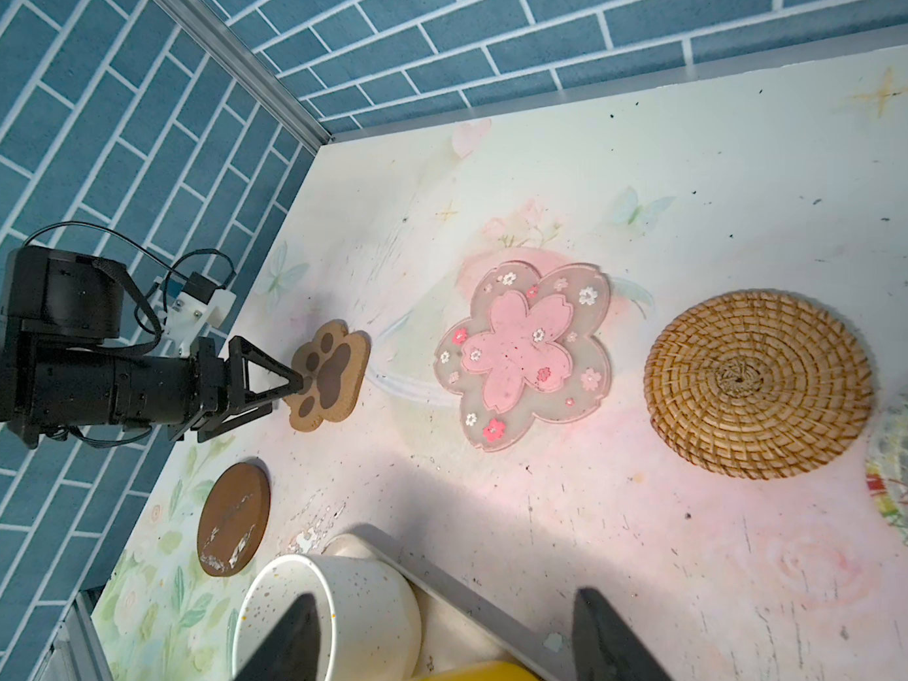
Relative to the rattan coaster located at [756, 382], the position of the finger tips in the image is lower.
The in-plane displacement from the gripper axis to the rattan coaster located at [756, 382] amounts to 18 cm to the right and 4 cm down.
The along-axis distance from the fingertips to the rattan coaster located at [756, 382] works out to 16 cm.
